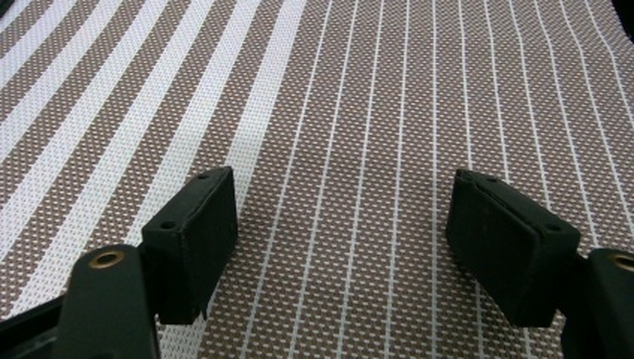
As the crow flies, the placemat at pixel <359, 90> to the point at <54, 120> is 12.2 centimetres.
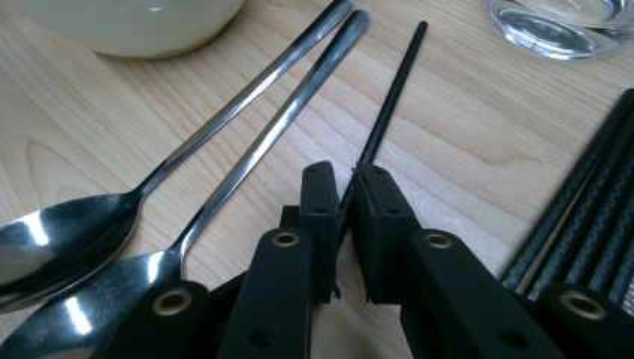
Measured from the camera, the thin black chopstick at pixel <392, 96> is 13.3 centimetres away.
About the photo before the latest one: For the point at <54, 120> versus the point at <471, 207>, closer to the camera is the point at <471, 207>.
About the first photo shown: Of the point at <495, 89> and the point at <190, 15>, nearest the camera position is the point at <495, 89>.
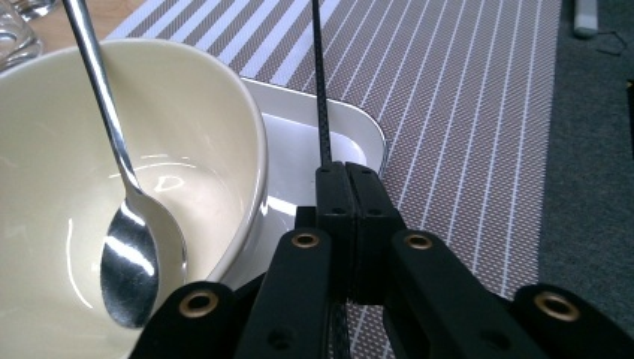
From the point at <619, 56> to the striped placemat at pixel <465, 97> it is 134.6 centimetres.
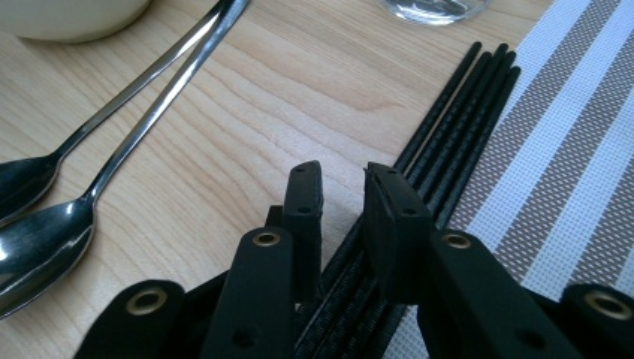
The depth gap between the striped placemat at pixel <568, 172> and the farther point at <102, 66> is 3.7 centimetres.
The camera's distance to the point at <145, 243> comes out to 11.7 centimetres.
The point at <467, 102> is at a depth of 13.4 centimetres.
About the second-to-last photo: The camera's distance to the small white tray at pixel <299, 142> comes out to 17.9 centimetres.
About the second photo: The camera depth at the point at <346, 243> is 9.6 centimetres.
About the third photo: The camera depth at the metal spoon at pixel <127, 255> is 11.9 centimetres.
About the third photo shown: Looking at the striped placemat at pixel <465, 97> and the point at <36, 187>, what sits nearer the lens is the point at <36, 187>.
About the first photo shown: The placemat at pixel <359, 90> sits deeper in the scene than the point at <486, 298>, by 4.0 centimetres.
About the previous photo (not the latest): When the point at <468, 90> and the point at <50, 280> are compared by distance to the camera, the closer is the point at <50, 280>.
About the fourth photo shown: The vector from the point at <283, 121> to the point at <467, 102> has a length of 7.7 centimetres.
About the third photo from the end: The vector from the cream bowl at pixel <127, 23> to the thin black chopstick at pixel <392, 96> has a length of 10.5 centimetres.
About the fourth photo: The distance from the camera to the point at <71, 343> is 10.3 centimetres.
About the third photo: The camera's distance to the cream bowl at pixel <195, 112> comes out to 13.8 centimetres.
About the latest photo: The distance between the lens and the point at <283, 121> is 13.8 centimetres.
